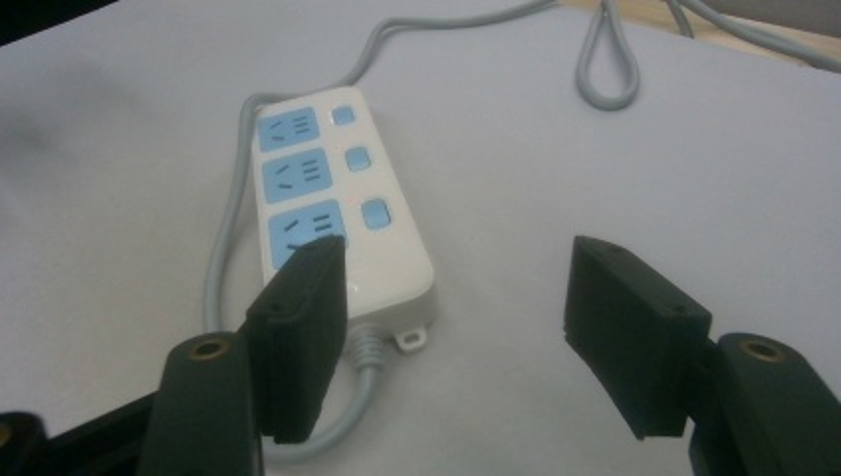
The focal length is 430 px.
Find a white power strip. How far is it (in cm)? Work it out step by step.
Location: (326, 181)
Opposite edges: (262, 247), (408, 211)
Apparent size = √((408 - 262)² + (247 - 211)²) = 150 px
Real size ≈ 6.8 cm
Depth = focal length × real size / apparent size = 430 × 6.8 / 150 = 19.5 cm
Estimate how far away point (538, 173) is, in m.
0.247
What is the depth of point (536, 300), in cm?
19.7
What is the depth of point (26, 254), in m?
0.242
